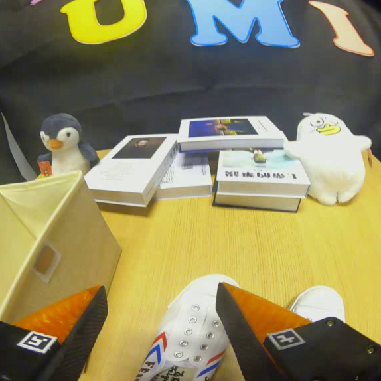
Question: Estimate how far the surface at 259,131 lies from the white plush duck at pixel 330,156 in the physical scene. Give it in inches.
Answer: approx 7.4 in

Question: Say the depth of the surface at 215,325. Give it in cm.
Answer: 17.8 cm from the camera.

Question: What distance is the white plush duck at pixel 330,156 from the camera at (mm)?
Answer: About 346 mm from the camera.

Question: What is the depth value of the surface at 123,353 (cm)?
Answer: The camera is 19.4 cm from the surface at 123,353.

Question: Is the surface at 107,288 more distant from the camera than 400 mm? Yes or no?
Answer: no

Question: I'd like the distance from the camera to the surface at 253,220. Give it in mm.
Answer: Somewhere near 377 mm.

